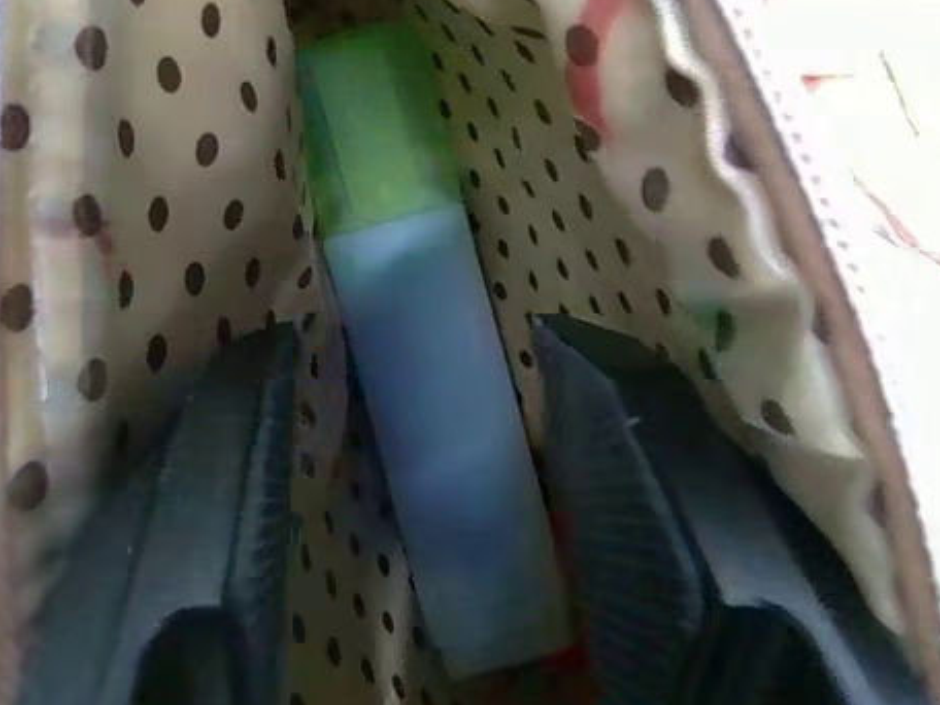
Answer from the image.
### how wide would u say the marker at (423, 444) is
2.2 centimetres

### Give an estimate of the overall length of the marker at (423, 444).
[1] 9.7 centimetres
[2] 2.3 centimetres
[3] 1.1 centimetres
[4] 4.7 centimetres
1

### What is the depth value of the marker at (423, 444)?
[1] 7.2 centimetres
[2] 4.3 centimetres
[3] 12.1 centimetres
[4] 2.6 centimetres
3

